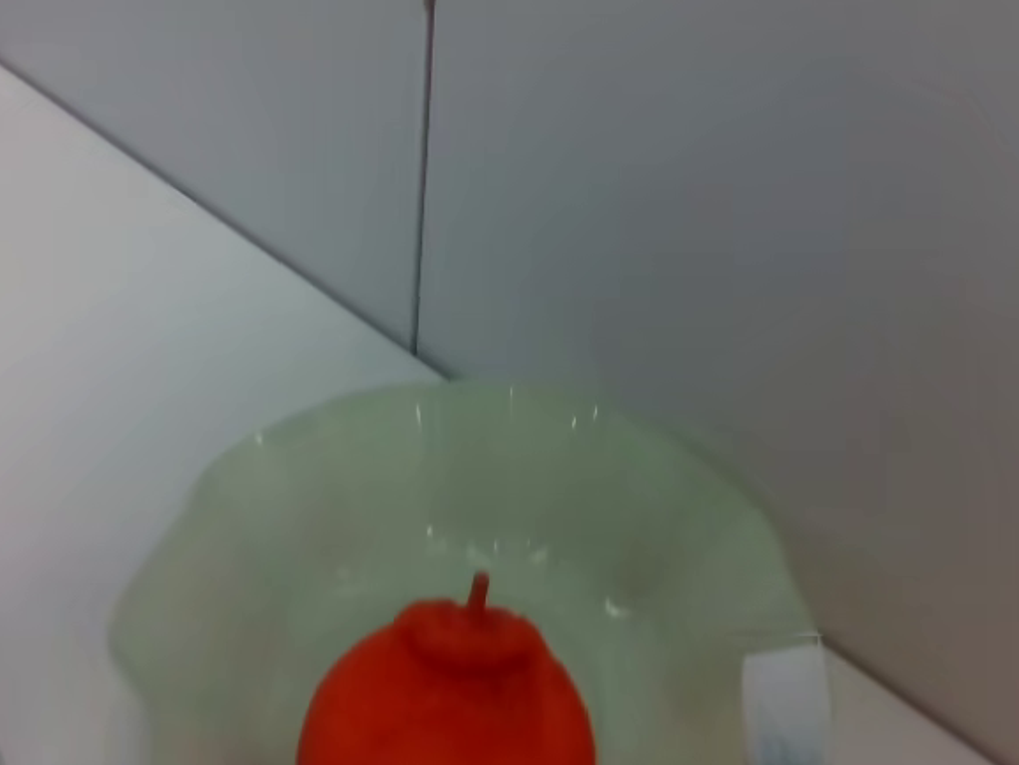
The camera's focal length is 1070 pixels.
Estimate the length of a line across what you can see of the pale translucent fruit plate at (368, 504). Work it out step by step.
Physical span ≈ 21.0 cm
Edges: (126, 594), (797, 594)
Apparent span = 797 - 126 = 671 px
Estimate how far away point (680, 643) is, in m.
0.37
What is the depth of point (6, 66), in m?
0.68
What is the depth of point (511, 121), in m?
0.39
